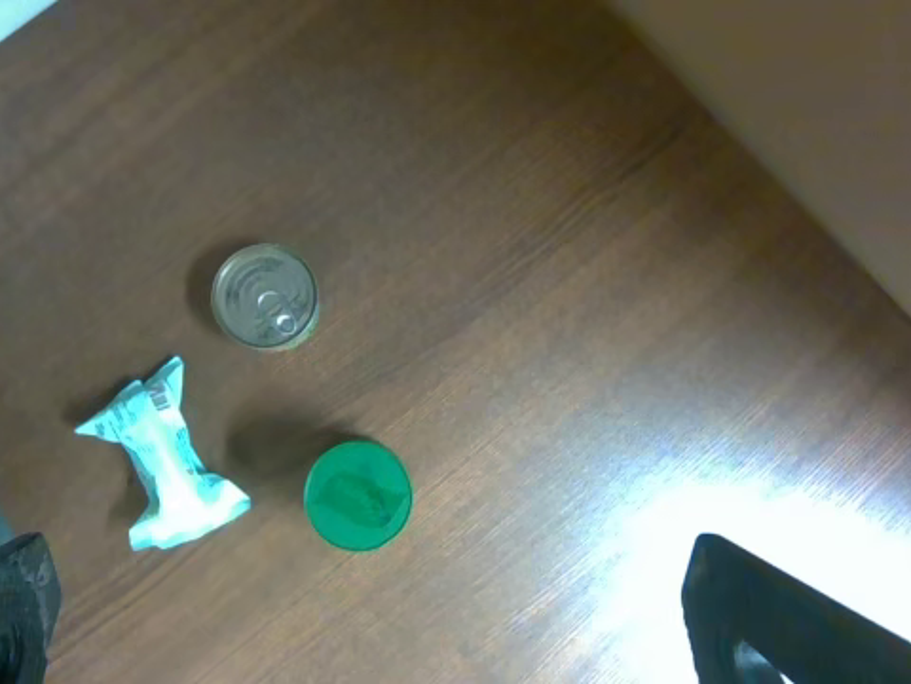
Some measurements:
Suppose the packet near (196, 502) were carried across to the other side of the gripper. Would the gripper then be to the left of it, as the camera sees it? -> yes
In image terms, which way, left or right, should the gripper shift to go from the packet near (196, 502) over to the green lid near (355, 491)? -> right
